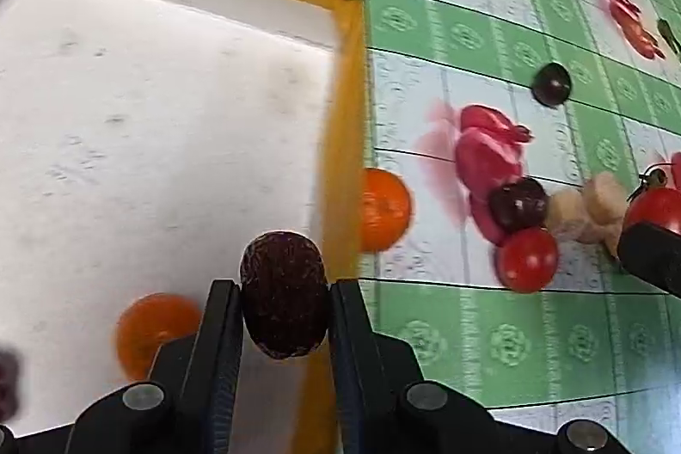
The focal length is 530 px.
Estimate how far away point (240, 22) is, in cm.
27.3
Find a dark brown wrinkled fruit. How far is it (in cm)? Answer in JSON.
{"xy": [282, 264], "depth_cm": 11.6}
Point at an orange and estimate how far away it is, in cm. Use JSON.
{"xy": [387, 205], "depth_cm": 21.2}
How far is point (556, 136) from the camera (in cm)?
30.1
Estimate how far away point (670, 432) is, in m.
0.213
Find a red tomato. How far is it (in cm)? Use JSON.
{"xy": [525, 260], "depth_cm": 22.1}
